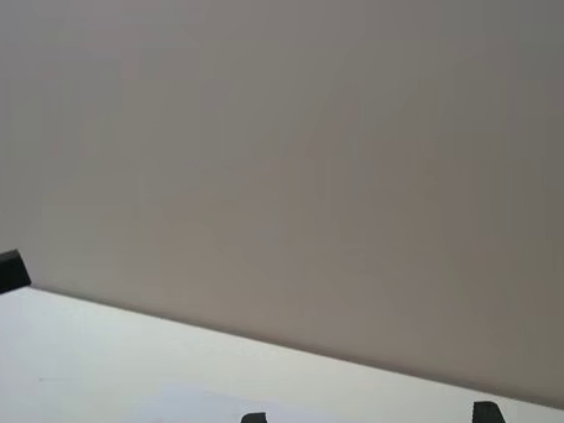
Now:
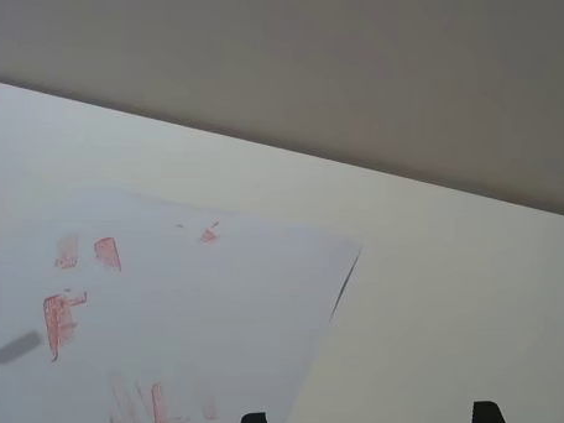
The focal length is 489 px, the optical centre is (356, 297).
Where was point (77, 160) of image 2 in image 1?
[161, 364]
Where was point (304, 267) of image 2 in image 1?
out of view
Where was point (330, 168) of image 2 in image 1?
[347, 367]
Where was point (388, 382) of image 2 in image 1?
out of view
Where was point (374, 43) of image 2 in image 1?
[376, 286]
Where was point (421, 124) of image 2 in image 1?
[412, 336]
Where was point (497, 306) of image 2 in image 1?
out of view
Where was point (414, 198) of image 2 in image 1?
[410, 390]
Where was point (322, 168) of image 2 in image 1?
[341, 368]
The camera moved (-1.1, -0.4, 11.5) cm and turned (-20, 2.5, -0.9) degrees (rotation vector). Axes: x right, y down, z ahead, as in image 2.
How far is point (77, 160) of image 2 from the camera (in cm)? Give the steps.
In image 1: (161, 364)
Lens distortion: small
Corrected for the turn = (161, 364) rotated by (20, -2.5, 0.9) degrees = (133, 188)
Shift in x = 133 − 77 = 56 px
Pixels from centre = 133 − 356 = -223 px
Depth = (focal length × move right − pixels from centre × move ahead) / shift = (489 × (-1.1) − (-223) × 11.5) / 56 = (-537.9 − (-2564.5)) / 56 = 2026.6 / 56 = 36.2 cm
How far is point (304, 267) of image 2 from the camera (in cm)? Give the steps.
In image 1: out of view, so can't triangulate
Depth by eye ≈ 29.2 cm
